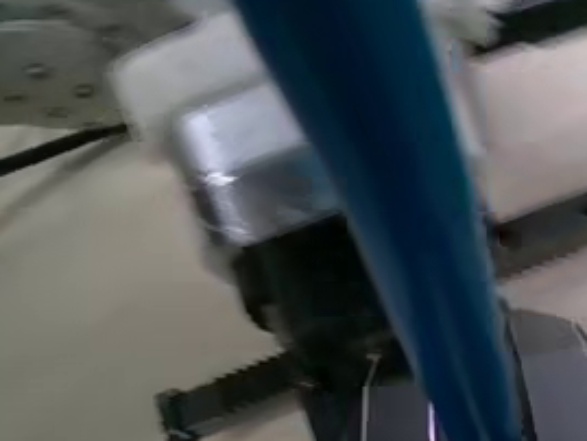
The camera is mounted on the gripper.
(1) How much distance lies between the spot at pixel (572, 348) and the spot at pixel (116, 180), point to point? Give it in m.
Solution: Roughly 0.203 metres in a straight line.
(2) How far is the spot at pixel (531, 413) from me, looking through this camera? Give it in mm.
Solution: About 71 millimetres from the camera.
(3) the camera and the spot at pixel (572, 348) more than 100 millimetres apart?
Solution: no
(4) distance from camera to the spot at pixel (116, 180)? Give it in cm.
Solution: 26.5 centimetres or so.
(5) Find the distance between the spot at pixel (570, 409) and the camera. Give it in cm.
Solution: About 7.1 centimetres from the camera.
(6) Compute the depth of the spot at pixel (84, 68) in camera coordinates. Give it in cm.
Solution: Roughly 20.9 centimetres from the viewpoint.
